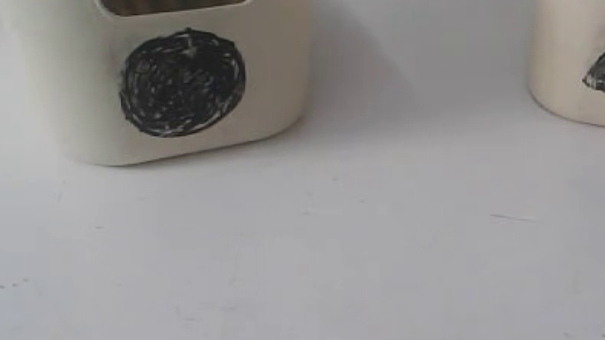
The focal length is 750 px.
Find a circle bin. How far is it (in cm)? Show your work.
Location: (160, 25)
Edge pixels: (6, 24), (310, 24)
Size in the image = 310 - 6 = 304 px
Actual size ≈ 15.1 cm
Distance from the camera = focal length · actual size / size in the image = 750 · 15.1 / 304 = 37.3 cm
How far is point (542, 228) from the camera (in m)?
0.411
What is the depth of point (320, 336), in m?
0.333
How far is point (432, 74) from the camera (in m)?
0.556
